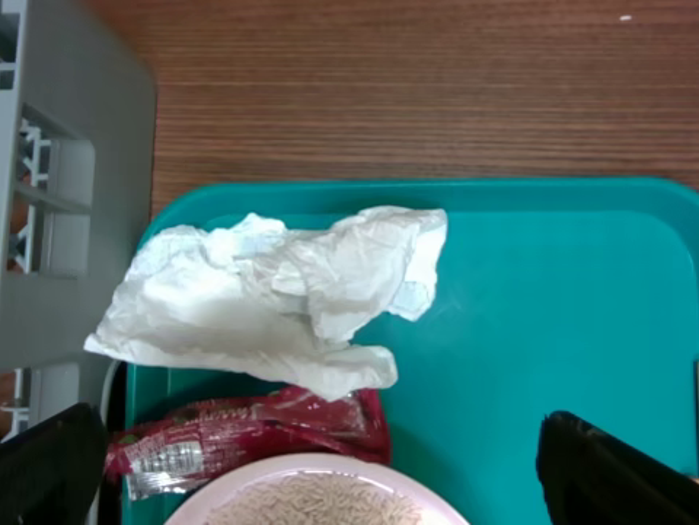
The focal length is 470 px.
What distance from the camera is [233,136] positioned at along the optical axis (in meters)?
0.265

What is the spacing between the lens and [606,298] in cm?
24.9

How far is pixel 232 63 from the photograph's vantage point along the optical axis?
270mm

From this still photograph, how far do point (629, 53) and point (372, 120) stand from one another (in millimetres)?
147

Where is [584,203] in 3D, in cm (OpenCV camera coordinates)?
(12.2, -3.1, 25.1)

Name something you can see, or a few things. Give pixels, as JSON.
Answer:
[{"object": "rack wall", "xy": [31, 219]}]

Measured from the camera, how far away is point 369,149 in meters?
0.263

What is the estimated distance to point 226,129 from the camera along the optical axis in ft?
0.870

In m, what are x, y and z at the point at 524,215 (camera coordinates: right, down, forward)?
(0.092, -0.025, 0.254)

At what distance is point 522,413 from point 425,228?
0.346ft

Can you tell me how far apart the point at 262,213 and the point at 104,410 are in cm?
12.3

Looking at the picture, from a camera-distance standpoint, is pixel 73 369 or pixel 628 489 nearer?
pixel 628 489

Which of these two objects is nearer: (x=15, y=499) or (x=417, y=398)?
(x=15, y=499)

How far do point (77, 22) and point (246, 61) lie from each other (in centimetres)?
9.5

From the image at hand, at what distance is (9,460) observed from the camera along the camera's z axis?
0.066 metres

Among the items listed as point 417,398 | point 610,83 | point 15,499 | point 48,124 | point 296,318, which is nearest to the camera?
point 15,499

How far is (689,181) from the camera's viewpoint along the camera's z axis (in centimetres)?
25.9

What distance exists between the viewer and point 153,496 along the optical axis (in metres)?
0.231
